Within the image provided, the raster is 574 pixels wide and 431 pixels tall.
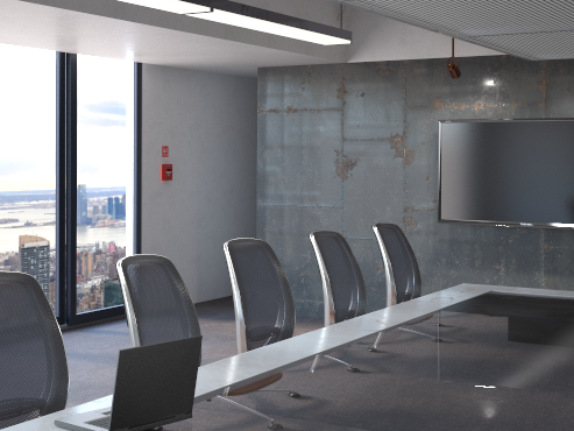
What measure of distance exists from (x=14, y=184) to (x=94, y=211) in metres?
1.10

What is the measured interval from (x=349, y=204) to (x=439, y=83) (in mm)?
1464

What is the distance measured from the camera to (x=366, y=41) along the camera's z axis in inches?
399

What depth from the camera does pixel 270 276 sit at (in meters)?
5.59

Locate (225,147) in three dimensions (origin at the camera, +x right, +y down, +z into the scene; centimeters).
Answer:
(-71, -78, 1184)

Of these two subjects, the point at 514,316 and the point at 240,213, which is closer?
the point at 514,316

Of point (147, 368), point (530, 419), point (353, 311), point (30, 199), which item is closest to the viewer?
point (147, 368)

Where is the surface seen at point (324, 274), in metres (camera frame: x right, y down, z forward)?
(0.21, 0.34, 6.01)

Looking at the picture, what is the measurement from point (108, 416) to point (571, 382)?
6.05 ft

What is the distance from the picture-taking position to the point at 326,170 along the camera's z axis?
34.1 feet

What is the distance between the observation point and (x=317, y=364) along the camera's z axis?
4.37m

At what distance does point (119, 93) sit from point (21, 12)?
11.7 ft

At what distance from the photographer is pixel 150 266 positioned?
4.57 meters

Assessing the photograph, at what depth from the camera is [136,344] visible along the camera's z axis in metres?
4.31

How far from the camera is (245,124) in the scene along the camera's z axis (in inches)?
482

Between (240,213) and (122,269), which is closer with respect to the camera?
(122,269)

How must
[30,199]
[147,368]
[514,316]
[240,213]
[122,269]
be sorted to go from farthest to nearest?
1. [240,213]
2. [30,199]
3. [514,316]
4. [122,269]
5. [147,368]

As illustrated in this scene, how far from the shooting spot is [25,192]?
8954 mm

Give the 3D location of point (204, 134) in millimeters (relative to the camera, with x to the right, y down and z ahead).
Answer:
(-918, -899, 11428)

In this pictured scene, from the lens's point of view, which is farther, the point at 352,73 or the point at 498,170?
the point at 352,73

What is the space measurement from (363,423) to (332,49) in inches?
272

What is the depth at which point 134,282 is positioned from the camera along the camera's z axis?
4411mm

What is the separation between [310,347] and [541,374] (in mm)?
1005
